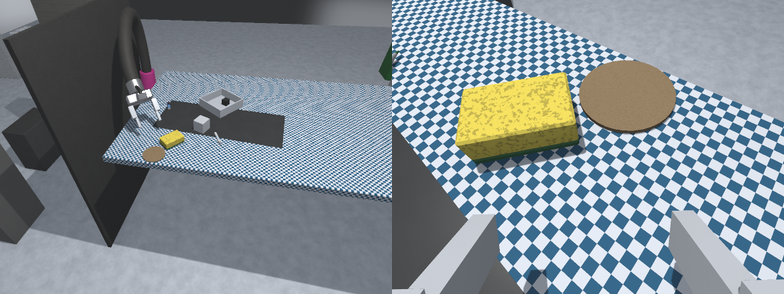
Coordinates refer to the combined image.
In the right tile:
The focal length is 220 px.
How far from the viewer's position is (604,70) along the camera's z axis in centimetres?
22.6

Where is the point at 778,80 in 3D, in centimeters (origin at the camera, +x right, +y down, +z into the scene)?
(104.6, -36.2, 122.1)

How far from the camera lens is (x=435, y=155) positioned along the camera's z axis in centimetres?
18.9

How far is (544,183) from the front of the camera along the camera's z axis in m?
0.170

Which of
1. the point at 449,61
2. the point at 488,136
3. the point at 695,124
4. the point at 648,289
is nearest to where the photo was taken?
the point at 648,289

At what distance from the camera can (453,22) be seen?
296 mm

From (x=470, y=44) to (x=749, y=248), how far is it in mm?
332

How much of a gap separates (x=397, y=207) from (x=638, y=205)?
179 mm

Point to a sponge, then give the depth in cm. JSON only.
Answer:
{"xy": [516, 118], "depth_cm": 16.4}

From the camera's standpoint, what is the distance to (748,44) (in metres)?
1.390

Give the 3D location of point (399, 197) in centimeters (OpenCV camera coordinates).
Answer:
(-14.5, 3.9, 17.1)

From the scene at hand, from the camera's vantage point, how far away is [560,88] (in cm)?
17.8

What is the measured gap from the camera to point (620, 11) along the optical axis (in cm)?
166.9

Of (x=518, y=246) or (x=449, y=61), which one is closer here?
(x=518, y=246)

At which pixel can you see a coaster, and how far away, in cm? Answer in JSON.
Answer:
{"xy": [627, 96], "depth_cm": 20.6}

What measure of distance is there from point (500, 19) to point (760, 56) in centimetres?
159.5

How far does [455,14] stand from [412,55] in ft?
0.287

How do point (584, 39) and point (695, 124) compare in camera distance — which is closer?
point (695, 124)

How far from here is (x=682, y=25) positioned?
1.534 metres
